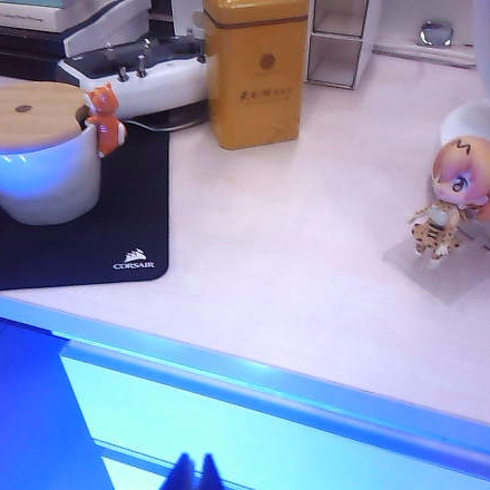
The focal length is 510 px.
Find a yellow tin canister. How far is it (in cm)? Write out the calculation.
Position in the image: (257, 72)
Edges: (208, 75), (304, 75)
Size in pixels = 304 - 208 = 96 px
Actual size ≈ 8.9 cm
Depth = focal length × actual size / size in pixels = 510 × 8.9 / 96 = 47.3 cm
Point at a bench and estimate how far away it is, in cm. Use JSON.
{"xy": [302, 277], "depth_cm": 36.9}
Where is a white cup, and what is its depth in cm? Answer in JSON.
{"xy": [30, 156], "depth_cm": 35.0}
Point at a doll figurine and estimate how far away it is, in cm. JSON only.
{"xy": [460, 202], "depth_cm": 32.7}
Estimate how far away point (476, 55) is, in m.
0.41
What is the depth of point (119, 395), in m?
0.40
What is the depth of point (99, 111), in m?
0.37
